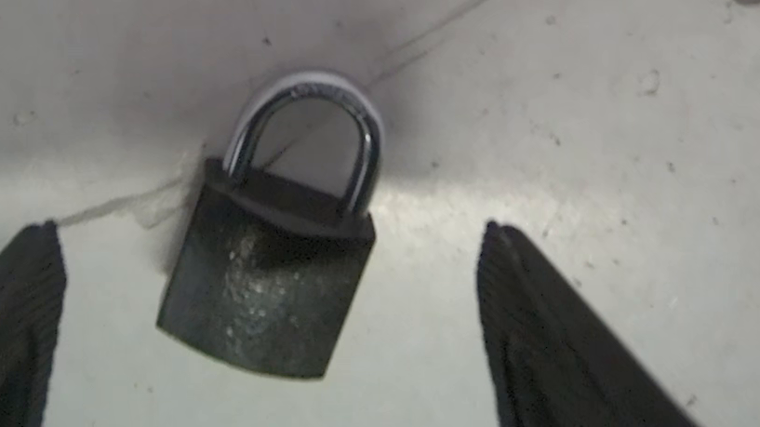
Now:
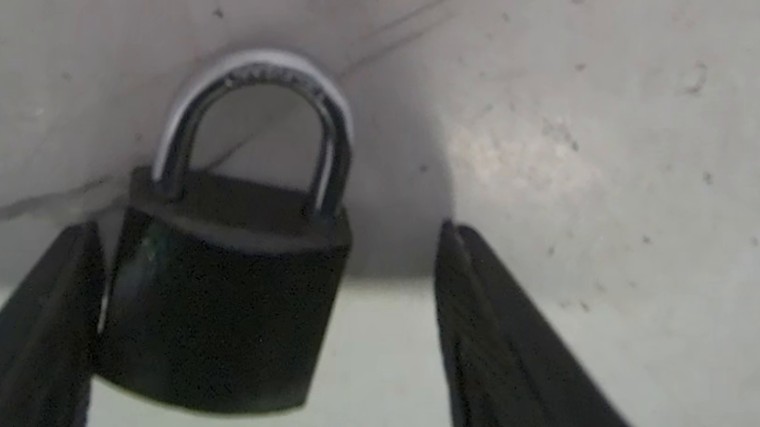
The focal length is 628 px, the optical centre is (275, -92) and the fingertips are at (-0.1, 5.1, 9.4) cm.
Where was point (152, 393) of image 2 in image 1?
[226, 348]
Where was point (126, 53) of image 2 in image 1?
[195, 76]
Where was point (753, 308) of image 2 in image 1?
[720, 281]
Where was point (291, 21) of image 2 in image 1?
[324, 46]
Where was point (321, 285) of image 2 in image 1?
[348, 269]
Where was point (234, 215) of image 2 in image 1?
[287, 203]
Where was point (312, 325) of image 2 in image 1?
[340, 303]
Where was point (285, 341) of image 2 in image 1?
[320, 317]
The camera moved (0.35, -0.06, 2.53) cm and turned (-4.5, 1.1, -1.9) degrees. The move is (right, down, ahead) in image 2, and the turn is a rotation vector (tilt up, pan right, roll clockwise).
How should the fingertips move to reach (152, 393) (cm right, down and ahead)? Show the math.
Match in image 1: (226, 348)
Lens distortion: small
Without the rotation = (226, 348) rotated by (4.5, -1.1, 1.9) degrees = (203, 277)
Parallax in y = 277 - 393 = -116 px
Pixels from centre = 277 - (-92) = 369 px
Depth = (focal length × move down - pixels from centre × move ahead) / parallax = (628 × (-0.06) - 369 × 2.53) / (-116) = (-37.68 - 933.57) / (-116) = -971.25 / (-116) = 8.4 cm
Right of the camera ≈ -1.6 cm
Down from the camera ≈ 6.1 cm
Offset = (right, down, depth) - fingertips = (-1.6, 6.1, 8.4) - (-0.1, 5.1, 9.4) = (-1.5, 1.0, -1.0) cm
Between the fingers? yes
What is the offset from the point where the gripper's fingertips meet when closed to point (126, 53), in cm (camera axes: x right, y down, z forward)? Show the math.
Match in image 1: (195, 76)
Lens distortion: small
Without the rotation = (195, 76) rotated by (4.5, -1.1, 1.9) degrees = (180, 22)
Parallax in x = 180 - 126 = 54 px
Pixels from centre = 180 - 275 = -95 px
Depth = (focal length × move right - pixels from centre × move ahead) / parallax = (628 × 0.35 - (-95) × 2.53) / 54 = (219.8 - (-240.35)) / 54 = 460.15 / 54 = 8.5 cm
Right of the camera ≈ -2.0 cm
Down from the camera ≈ 1.8 cm
Offset = (right, down, depth) - fingertips = (-2.0, 1.8, 8.5) - (-0.1, 5.1, 9.4) = (-1.9, -3.3, -0.9) cm
Between the fingers? no
